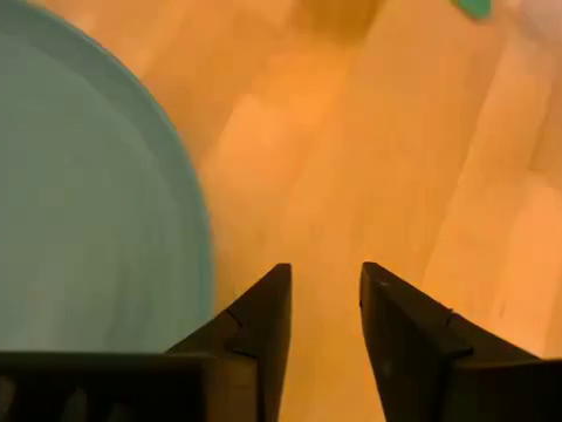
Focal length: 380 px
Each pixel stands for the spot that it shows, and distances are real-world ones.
<question>Kindly provide the distance between the point at (235, 274) and the point at (302, 373). Tell me briefly.</question>
<answer>Estimated: 0.061 metres.</answer>
<question>Let me know whether the point at (549, 128) is farther from the camera than 0.6 metres. Answer yes or no.</question>
<answer>no</answer>
<question>Is the point at (308, 48) located more distant from the camera compared to the point at (235, 274)? Answer yes or no.</question>
<answer>yes</answer>
